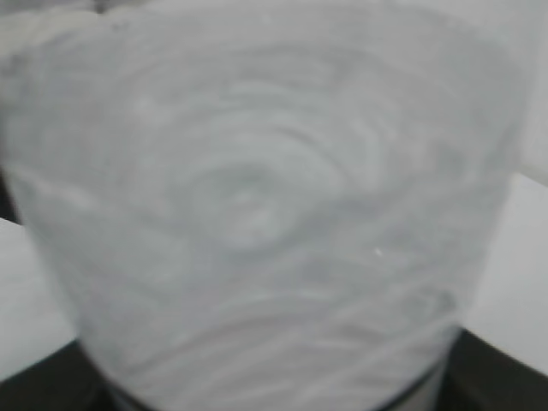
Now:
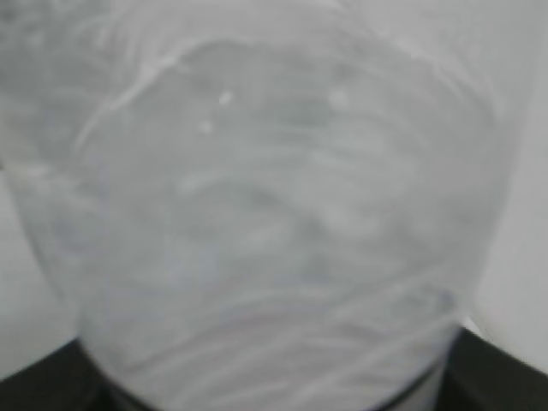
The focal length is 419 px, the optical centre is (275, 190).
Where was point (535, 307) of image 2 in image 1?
out of view
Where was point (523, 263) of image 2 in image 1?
out of view
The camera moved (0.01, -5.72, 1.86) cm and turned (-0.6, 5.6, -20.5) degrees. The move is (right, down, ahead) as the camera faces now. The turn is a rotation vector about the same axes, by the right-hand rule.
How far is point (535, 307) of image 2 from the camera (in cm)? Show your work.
Same point in image 1: out of view, so can't triangulate
Depth ≈ 39.4 cm
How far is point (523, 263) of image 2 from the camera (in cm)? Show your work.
Same point in image 1: out of view, so can't triangulate
Depth ≈ 40.3 cm
